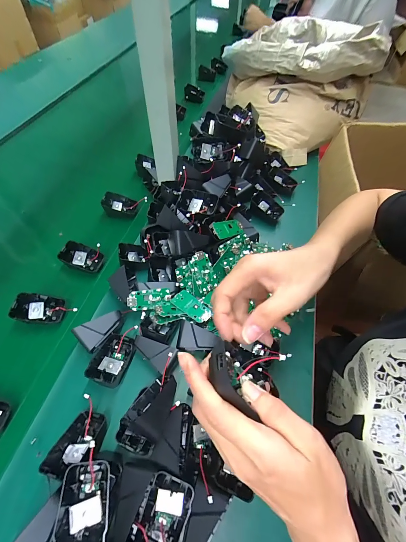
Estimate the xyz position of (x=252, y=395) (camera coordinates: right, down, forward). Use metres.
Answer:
(0.035, 0.087, 0.173)

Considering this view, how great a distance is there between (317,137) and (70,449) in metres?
0.795

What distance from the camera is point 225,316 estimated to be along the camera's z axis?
209 millimetres

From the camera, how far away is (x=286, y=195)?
56.8 cm

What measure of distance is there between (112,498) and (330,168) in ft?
2.331

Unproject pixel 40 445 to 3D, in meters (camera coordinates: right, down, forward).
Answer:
(-0.200, 0.215, 0.304)

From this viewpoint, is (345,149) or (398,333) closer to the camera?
(398,333)

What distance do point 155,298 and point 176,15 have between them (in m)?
2.421

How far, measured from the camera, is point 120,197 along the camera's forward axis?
1.752ft

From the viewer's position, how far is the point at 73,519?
0.235 metres

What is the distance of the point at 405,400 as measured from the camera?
0.735ft

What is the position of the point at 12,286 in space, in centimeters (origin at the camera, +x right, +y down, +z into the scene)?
(-59.7, 4.7, 77.5)

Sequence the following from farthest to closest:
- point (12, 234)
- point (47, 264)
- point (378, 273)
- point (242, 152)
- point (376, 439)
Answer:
1. point (47, 264)
2. point (12, 234)
3. point (242, 152)
4. point (378, 273)
5. point (376, 439)

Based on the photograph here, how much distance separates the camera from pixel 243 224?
0.462 meters

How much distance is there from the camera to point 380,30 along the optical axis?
57.0cm

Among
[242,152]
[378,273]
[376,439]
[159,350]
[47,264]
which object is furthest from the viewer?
[47,264]

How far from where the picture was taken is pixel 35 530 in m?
0.238

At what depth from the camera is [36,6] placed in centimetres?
172.1

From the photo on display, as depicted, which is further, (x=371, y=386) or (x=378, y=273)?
(x=378, y=273)

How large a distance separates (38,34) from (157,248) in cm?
260.7

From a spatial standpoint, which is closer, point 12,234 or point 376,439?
point 376,439

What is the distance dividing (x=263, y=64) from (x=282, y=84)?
0.217 ft

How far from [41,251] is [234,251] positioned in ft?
2.453
